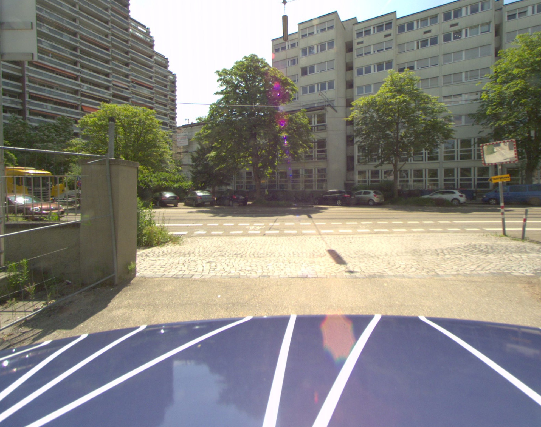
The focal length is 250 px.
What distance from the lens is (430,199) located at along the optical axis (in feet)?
69.0

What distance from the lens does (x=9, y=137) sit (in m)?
37.3

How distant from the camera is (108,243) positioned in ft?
13.3

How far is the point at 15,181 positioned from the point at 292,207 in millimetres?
24023

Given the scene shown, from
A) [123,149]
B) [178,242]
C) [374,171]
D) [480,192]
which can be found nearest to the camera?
[178,242]

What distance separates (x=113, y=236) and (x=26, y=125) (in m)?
48.3

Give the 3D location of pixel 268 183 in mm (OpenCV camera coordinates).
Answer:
(-99, -4243, 35101)

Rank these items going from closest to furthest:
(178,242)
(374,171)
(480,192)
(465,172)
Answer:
(178,242) → (480,192) → (465,172) → (374,171)

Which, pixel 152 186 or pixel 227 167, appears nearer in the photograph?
pixel 227 167

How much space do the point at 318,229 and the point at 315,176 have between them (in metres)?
21.8

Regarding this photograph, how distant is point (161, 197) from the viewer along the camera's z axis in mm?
23414

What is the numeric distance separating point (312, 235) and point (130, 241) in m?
6.53

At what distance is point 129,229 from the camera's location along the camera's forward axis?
14.6 ft

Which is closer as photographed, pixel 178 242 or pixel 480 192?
pixel 178 242

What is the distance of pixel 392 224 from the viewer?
11.1 metres

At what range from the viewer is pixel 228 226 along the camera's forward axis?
12.1 meters

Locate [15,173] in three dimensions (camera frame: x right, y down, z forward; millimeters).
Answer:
(-22283, -3645, 24165)

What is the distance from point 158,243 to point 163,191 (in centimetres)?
2432

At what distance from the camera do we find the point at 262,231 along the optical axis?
10.5 metres

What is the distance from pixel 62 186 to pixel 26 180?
29295 millimetres

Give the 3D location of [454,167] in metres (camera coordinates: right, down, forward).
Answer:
(24.01, -5.89, 29.77)

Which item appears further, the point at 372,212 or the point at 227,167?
the point at 227,167

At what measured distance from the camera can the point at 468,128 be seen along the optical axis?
28.4 m
